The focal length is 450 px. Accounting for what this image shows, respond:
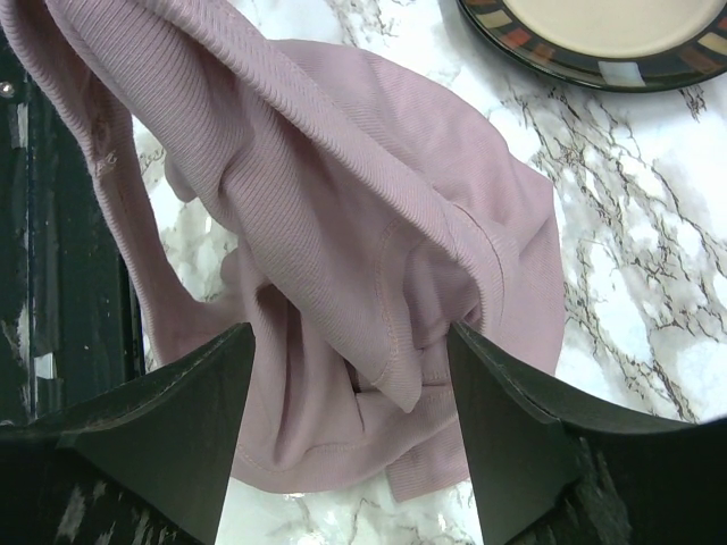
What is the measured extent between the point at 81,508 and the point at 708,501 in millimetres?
75

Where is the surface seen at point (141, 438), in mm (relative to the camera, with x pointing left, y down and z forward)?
(38, 28, 75)

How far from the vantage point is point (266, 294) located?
205 mm

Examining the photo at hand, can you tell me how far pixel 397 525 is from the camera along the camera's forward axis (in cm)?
24.8

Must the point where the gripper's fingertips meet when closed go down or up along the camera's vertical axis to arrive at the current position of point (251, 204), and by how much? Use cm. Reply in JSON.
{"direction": "up", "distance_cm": 4.1}

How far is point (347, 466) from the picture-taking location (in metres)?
0.237

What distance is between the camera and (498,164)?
25.2 cm

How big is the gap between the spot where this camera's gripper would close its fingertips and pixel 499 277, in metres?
0.067

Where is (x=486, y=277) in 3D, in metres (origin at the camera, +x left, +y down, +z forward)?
(-0.045, 0.001, 0.169)

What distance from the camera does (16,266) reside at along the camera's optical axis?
29.4cm

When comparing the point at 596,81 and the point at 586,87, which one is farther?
the point at 586,87

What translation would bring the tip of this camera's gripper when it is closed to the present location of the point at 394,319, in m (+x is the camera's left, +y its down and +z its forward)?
(-0.017, -0.002, 0.029)

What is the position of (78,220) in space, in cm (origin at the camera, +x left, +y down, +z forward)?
(19.6, -3.7, 30.1)

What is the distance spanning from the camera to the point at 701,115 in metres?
0.285

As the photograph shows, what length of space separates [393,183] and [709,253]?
0.770 feet

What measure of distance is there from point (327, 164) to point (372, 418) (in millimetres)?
149

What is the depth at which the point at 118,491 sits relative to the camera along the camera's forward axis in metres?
0.068

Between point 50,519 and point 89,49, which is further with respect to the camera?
point 89,49

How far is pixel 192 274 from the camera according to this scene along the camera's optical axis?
0.287 m

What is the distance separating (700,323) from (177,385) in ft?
0.947

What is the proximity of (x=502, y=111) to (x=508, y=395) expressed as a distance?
25.6 cm

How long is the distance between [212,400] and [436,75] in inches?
10.68

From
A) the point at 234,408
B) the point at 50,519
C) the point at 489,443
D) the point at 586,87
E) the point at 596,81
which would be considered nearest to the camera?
the point at 50,519

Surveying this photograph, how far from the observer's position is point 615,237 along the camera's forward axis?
27.3cm

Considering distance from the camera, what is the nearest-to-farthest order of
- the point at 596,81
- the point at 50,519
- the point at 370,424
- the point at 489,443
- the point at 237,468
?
1. the point at 50,519
2. the point at 489,443
3. the point at 237,468
4. the point at 370,424
5. the point at 596,81

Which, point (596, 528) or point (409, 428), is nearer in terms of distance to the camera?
point (596, 528)

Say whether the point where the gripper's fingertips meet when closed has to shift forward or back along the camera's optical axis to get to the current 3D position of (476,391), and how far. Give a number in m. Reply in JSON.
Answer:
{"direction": "back", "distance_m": 0.039}
